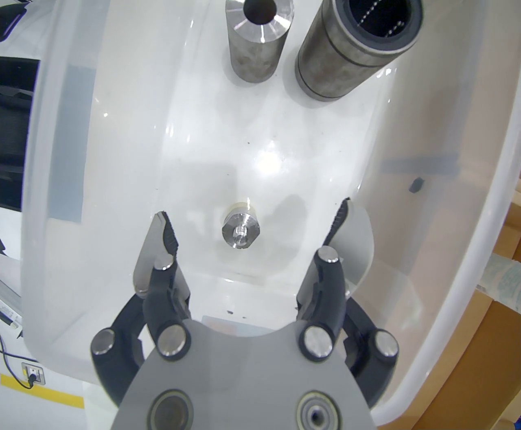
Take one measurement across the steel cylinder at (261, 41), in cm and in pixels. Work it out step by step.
Physical size: about 3.4 cm
Opposite edges: (228, 41), (285, 41)
Size in the image = 285 - 228 = 57 px
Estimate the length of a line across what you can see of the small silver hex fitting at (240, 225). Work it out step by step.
Physical size: about 2.5 cm
Opposite edges: (222, 234), (257, 219)
Size in the image = sqrt((257 - 222)^2 + (234 - 219)^2) = 38 px
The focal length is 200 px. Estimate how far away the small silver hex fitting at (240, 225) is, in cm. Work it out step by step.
Depth = focal length * physical size / size in the image = 200 * 2.5 / 38 = 13.2 cm
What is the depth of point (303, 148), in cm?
16.4
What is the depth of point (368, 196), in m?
0.16
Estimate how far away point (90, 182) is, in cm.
9.6
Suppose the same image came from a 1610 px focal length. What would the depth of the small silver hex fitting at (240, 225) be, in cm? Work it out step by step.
Depth = focal length * physical size / size in the image = 1610 * 2.5 / 38 = 105.9 cm
